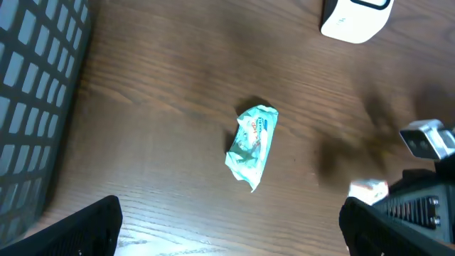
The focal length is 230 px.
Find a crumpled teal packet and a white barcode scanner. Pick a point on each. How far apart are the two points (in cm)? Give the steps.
Crumpled teal packet: at (250, 142), depth ≈ 32.7 cm
White barcode scanner: at (355, 17), depth ≈ 35.5 cm
Gap across the image ≈ 25.4 cm
Depth gap = 35.5 - 32.7 = 2.8 cm
Distance = √(gap across the image² + depth gap²) = √(25.4² + 2.8²) = 25.6 cm
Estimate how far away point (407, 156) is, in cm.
40.6
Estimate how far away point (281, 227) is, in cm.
35.1
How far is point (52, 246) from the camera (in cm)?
6.2
